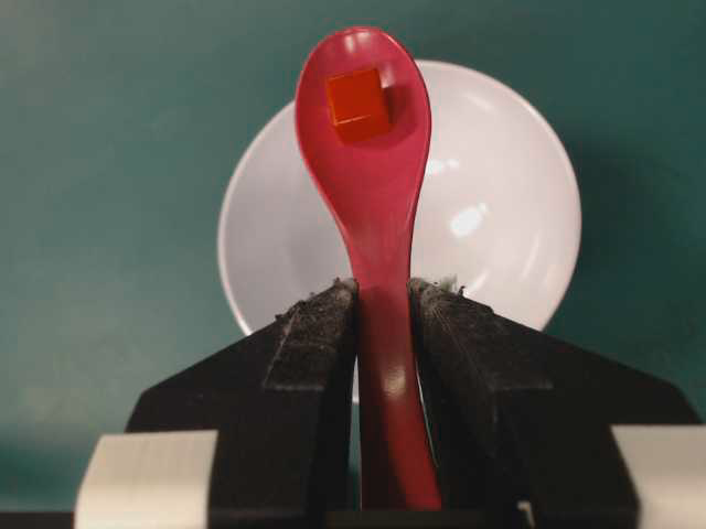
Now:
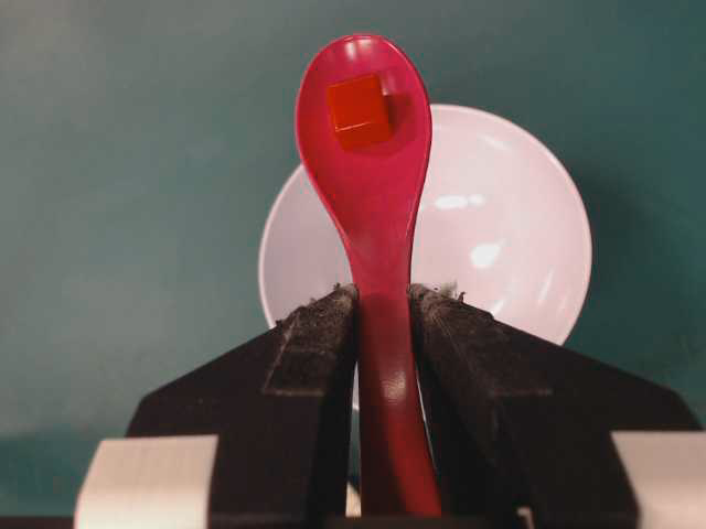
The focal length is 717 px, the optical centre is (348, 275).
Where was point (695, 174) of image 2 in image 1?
[696, 140]
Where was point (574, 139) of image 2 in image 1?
[565, 101]
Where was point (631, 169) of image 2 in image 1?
[626, 133]
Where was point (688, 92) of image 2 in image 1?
[691, 50]
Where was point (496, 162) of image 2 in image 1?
[479, 123]
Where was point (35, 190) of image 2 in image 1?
out of view
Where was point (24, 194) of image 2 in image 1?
out of view
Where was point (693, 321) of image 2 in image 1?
[690, 299]
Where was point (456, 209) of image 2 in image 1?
[435, 176]
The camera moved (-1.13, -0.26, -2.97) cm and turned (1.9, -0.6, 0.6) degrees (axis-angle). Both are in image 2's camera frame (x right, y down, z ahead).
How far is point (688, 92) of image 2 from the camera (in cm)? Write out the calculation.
In image 1: (691, 50)
Lens distortion: small
Corrected for the turn = (691, 50) rotated by (-1.9, 0.6, -0.6) degrees = (695, 71)
Shift in y = 71 − 92 = -21 px
Pixels from centre = 71 − 275 = -204 px
Depth = (focal length × move down − pixels from centre × move ahead) / shift = (717 × (-0.26) − (-204) × (-2.97)) / (-21) = (-186.42 − 605.88) / (-21) = -792.3 / (-21) = 37.7 cm
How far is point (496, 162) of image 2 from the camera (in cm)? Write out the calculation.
In image 1: (479, 123)
Lens distortion: small
Corrected for the turn = (479, 123) rotated by (-1.9, 0.6, -0.6) degrees = (484, 146)
Shift in y = 146 − 162 = -16 px
Pixels from centre = 146 − 275 = -129 px
Depth = (focal length × move down − pixels from centre × move ahead) / shift = (717 × (-0.26) − (-129) × (-2.97)) / (-16) = (-186.42 − 383.13) / (-16) = -569.55 / (-16) = 35.6 cm
